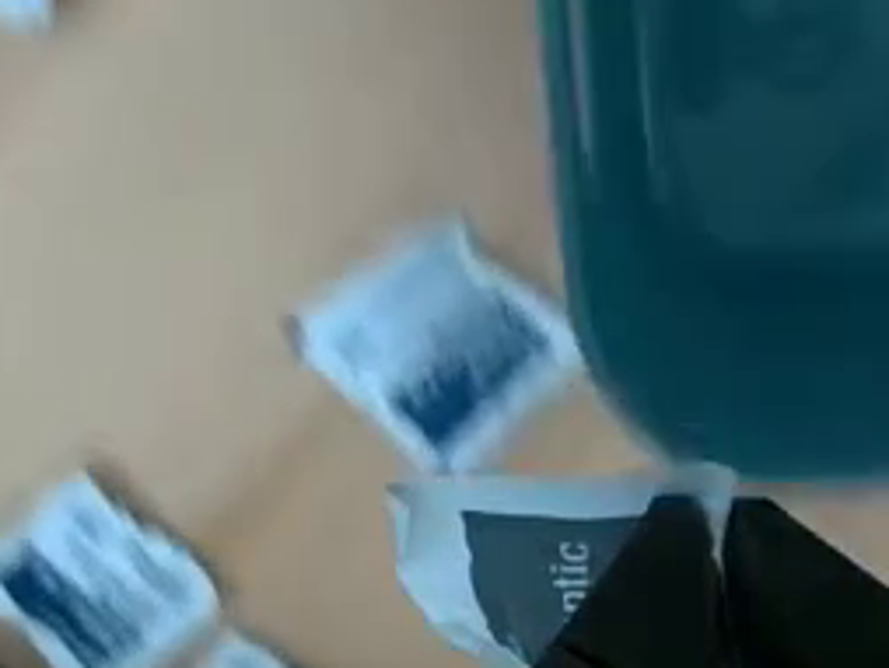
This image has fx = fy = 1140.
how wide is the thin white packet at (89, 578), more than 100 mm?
No
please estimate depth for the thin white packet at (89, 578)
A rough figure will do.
Roughly 27 cm
